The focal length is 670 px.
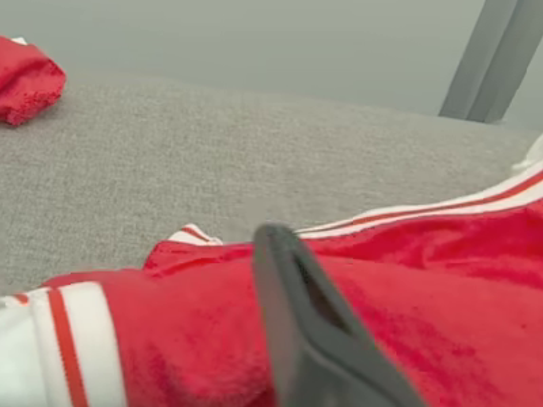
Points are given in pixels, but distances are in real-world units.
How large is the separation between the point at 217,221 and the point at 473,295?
128 millimetres

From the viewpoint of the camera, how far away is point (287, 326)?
0.091 metres

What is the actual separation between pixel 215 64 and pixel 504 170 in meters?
0.400

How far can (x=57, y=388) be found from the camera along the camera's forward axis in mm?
144

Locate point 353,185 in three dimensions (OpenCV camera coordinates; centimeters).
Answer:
(3.8, -0.9, 34.7)

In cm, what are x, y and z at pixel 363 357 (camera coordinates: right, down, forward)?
(1.0, 1.8, 8.3)

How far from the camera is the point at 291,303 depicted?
90 millimetres

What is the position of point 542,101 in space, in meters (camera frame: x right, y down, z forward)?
(0.280, -0.110, 0.801)

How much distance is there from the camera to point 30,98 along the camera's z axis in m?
0.324

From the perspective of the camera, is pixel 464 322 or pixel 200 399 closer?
pixel 200 399

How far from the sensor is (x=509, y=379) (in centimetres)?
17.5

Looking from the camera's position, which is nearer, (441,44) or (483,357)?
(483,357)

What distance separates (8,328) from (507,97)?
0.730 metres

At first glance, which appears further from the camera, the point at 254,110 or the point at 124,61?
the point at 124,61

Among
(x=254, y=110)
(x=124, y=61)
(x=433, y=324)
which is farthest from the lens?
(x=124, y=61)

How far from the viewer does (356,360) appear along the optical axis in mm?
82

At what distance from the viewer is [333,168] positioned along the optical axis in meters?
0.356

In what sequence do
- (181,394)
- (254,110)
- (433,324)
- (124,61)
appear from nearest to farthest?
(181,394)
(433,324)
(254,110)
(124,61)

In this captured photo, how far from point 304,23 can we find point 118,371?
2.016ft

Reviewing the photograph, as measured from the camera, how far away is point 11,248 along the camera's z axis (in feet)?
0.809

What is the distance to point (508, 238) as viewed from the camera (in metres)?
0.262

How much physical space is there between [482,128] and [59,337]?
0.369 metres

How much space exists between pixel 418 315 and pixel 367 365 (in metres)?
0.102
